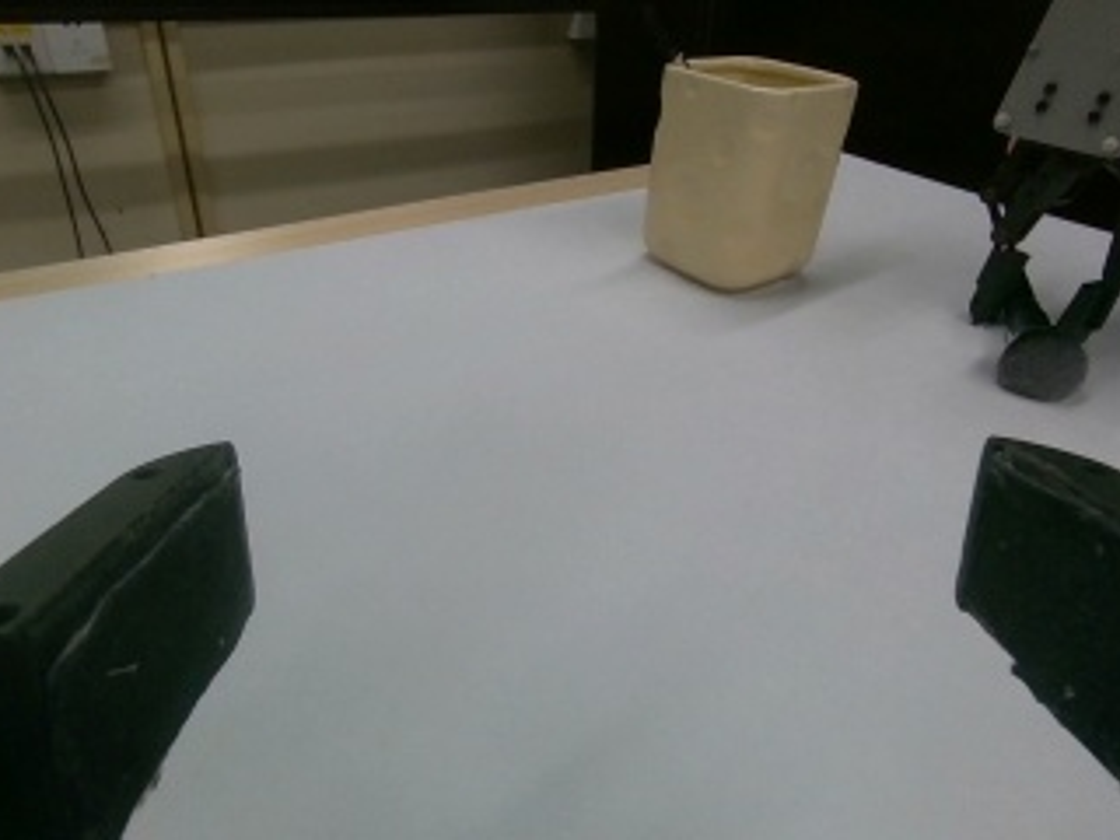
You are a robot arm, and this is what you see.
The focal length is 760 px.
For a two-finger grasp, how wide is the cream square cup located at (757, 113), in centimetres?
~9.6 centimetres
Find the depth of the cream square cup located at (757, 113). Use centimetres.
~36.7 centimetres
